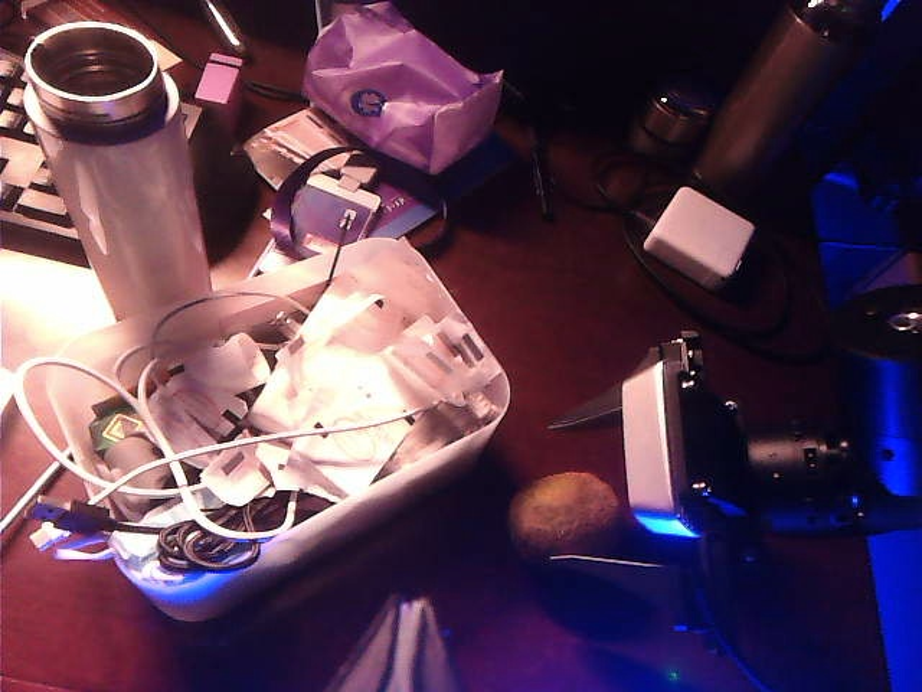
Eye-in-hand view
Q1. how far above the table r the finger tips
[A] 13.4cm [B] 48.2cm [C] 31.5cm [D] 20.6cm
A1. C

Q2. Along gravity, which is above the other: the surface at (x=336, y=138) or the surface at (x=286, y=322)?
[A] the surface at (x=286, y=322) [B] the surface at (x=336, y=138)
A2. A

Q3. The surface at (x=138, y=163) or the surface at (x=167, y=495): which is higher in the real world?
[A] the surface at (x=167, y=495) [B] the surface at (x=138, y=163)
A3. B

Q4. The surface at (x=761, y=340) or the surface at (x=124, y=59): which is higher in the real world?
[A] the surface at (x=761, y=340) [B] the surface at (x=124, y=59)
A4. B

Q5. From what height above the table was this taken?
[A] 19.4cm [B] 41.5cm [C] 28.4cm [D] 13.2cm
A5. B

